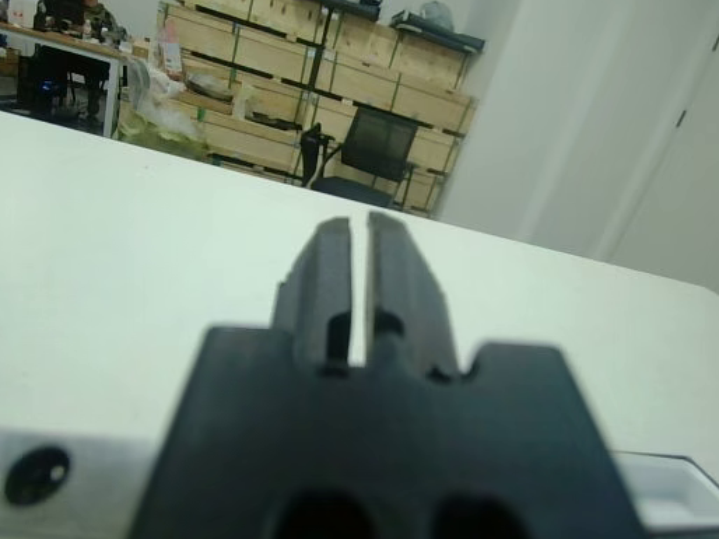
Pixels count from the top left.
Q1. I want to know how far pixel (260, 97) is from the camera. Round it. Answer in a sentence.
A1. From the viewpoint of this photo, pixel (260, 97) is 2.4 m away.

Q2. Depth reading at pixel (336, 80)? Round it. Answer in a sentence.
A2. Pixel (336, 80) lies at roughly 2.4 m from the camera.

Q3. Hey, which is nearer the camera, pixel (107, 213) or pixel (631, 146)? Answer in a sentence.
A3. Of pixel (107, 213) and pixel (631, 146), the lower depth value goes to pixel (107, 213).

Q4. Distance from camera to pixel (98, 51): does it exceed 1.7 m?
A4. yep

Q5. Let me know the depth of pixel (620, 249). Round it. Answer in a sentence.
A5. The range from the camera to pixel (620, 249) is 2.7 m.

Q6. Please estimate how far pixel (620, 249) lies from pixel (280, 191). Round it. Answer in a sentence.
A6. Measured in 3D, the distance from pixel (620, 249) to pixel (280, 191) is 2.7 m.

Q7. I'd like the distance from the camera to pixel (280, 191). Round it. Answer in a sentence.
A7. From the lens, pixel (280, 191) is about 0.6 m away.

